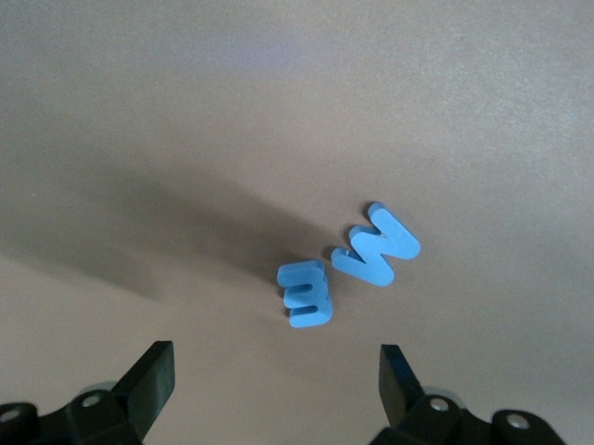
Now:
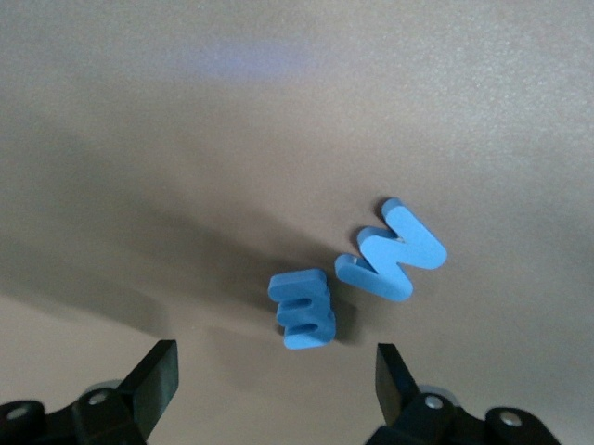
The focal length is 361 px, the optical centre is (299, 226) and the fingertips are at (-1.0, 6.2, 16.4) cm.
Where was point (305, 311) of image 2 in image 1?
[307, 295]
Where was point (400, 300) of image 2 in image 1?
[384, 285]
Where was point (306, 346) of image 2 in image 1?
[308, 325]
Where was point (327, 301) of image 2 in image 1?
[325, 287]
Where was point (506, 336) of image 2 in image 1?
[476, 317]
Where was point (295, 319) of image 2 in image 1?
[299, 302]
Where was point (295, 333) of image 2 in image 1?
[299, 313]
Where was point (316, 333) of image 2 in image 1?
[317, 314]
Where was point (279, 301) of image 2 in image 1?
[286, 287]
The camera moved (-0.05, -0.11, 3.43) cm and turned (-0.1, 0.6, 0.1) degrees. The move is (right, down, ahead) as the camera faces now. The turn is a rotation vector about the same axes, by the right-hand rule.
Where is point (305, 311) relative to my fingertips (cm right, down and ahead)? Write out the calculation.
Same point in image 1: (307, 295)
Lens distortion: small
Without the rotation = (307, 295) rotated by (0.1, -0.6, -0.1) degrees = (303, 294)
Shift in y = 294 − 311 = -17 px
Pixels from centre = 294 − 226 = 68 px
Depth = (focal length × move down − pixels from centre × move ahead) / shift = (361 × (-0.11) − 68 × 3.43) / (-17) = (-39.71 − 233.24) / (-17) = -272.95 / (-17) = 16.1 cm
Right of the camera = (x − centre x) × depth / focal length = (305 − 299) × 16.1 / 361 = 0.3 cm
Down from the camera = (y − centre y) × depth / focal length = (311 − 226) × 16.1 / 361 = 3.8 cm
Offset = (right, down, depth) − fingertips = (0.3, 3.8, 16.1) − (-1.0, 6.2, 16.4) = (1.3, -2.4, -0.3) cm
If I closed now, would that point be between the fingertips? no
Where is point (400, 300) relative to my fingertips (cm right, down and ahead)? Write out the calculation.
Same point in image 1: (384, 285)
Lens distortion: small
Without the rotation = (384, 285) rotated by (0.1, -0.6, -0.1) degrees = (380, 284)
Shift in x = 380 − 400 = -20 px
Pixels from centre = 380 − 299 = 81 px
Depth = (focal length × move right − pixels from centre × move ahead) / shift = (361 × (-0.05) − 81 × 3.43) / (-20) = (-18.05 − 277.83) / (-20) = -295.88 / (-20) = 14.8 cm
Right of the camera = (x − centre x) × depth / focal length = (400 − 299) × 14.8 / 361 = 4.1 cm
Down from the camera = (y − centre y) × depth / focal length = (300 − 226) × 14.8 / 361 = 3.0 cm
Offset = (right, down, depth) − fingertips = (4.1, 3.0, 14.8) − (-1.0, 6.2, 16.4) = (5.1, -3.2, -1.6) cm
If I closed now, would that point be between the fingertips? no
